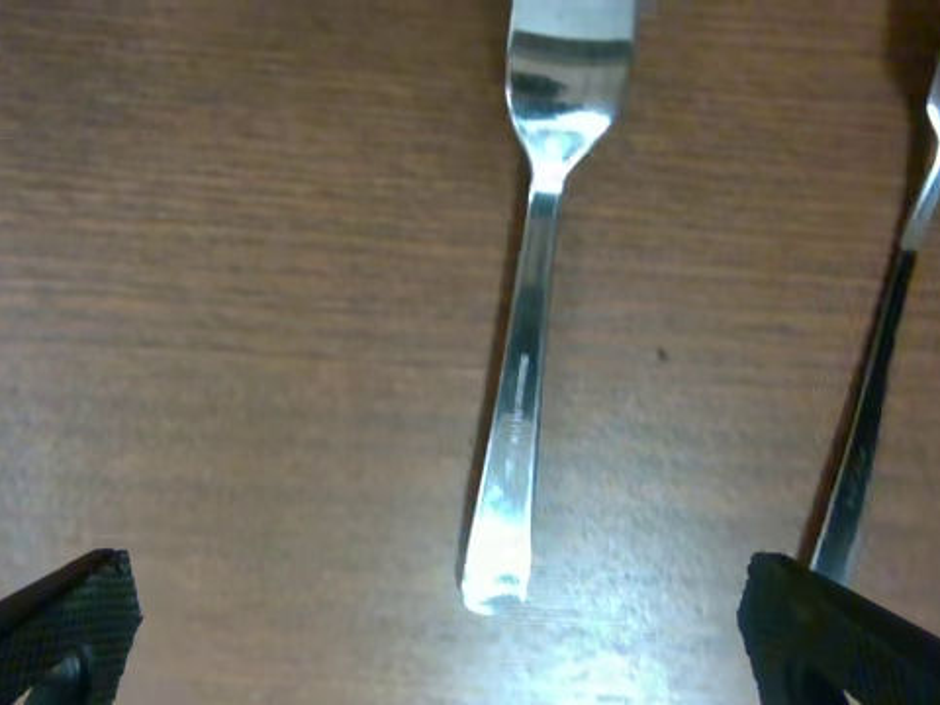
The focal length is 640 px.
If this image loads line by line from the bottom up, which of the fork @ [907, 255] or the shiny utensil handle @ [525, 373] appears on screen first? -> the shiny utensil handle
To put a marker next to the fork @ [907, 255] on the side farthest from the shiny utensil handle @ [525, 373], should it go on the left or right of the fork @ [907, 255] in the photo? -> right
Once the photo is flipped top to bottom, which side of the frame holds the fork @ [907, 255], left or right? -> right
